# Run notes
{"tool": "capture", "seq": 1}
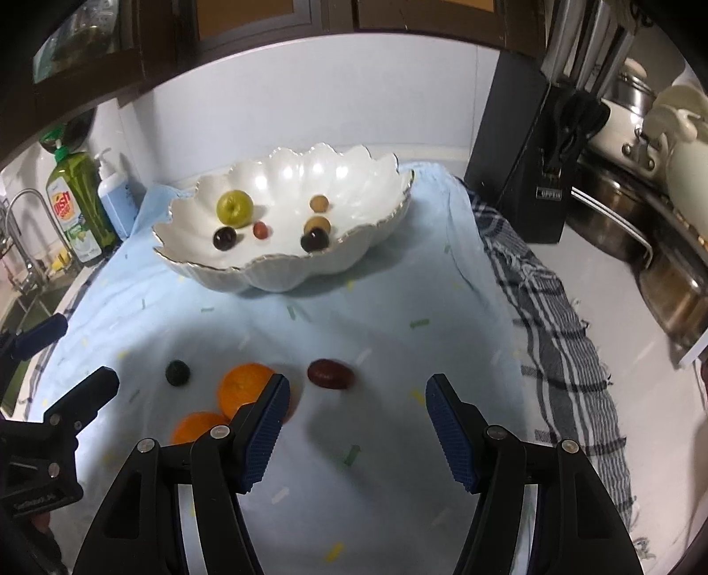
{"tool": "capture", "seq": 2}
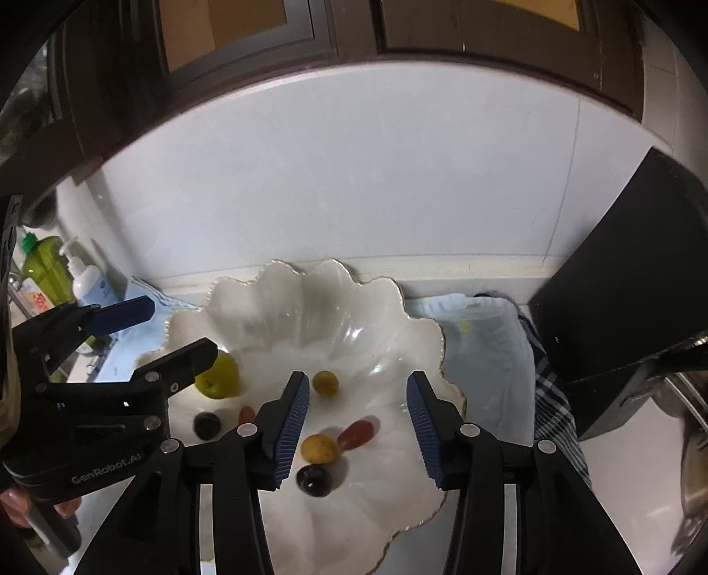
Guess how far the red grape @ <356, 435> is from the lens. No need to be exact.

19 cm

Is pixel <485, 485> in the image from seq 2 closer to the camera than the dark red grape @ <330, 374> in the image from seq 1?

yes

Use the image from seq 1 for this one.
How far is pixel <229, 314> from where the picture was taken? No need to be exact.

22 cm

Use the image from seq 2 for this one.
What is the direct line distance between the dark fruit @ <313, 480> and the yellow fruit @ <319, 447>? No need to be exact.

3 cm

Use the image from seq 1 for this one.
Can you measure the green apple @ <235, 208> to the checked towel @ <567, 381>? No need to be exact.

38 cm

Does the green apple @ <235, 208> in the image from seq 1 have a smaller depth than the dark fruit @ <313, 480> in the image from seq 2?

no

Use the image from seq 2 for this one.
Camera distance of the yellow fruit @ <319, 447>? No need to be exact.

18 cm

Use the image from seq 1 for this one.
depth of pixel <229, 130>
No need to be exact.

32 cm

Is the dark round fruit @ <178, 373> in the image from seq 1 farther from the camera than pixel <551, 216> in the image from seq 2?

no

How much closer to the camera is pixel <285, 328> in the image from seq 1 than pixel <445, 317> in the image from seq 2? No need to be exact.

4 cm

